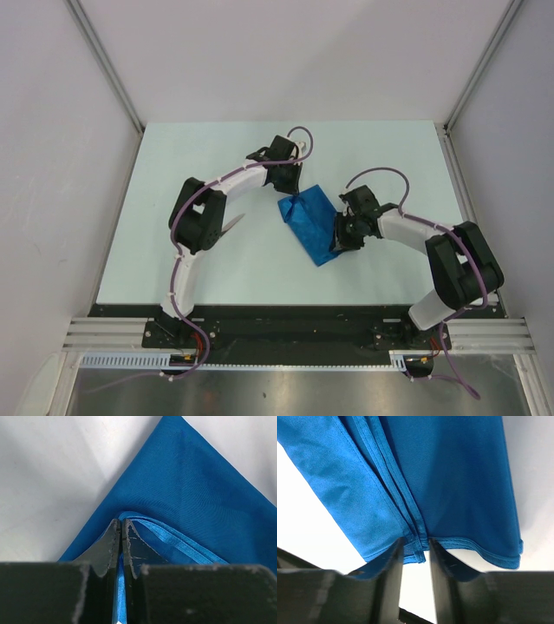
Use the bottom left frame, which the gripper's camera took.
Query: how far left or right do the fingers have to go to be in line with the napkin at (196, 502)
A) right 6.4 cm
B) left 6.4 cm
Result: A) right 6.4 cm
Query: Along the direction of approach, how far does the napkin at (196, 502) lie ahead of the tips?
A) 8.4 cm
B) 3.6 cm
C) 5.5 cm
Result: B) 3.6 cm
